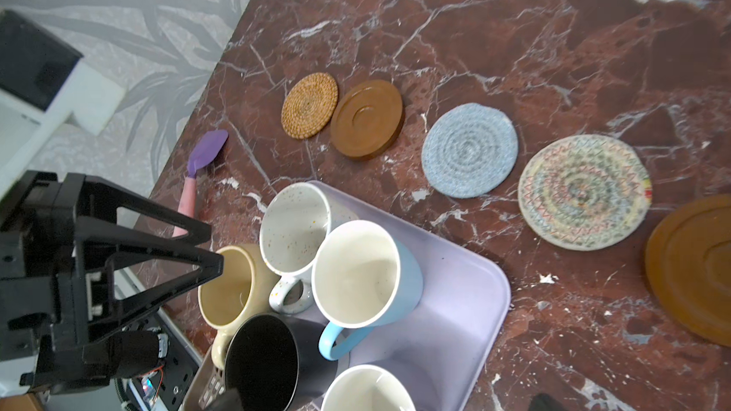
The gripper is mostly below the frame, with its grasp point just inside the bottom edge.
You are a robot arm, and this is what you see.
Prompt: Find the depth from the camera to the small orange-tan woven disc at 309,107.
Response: 0.457 m

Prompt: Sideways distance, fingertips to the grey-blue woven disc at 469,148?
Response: right by 0.106 m

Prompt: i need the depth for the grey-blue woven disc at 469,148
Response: 0.330 m

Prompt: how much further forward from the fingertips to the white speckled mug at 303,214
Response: 0.255 m

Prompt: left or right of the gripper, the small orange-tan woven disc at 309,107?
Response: left

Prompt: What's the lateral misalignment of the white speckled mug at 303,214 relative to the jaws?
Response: left by 0.085 m

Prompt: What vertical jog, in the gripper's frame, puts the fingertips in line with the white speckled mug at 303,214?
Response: down by 0.042 m

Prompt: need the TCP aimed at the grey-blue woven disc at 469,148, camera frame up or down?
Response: up

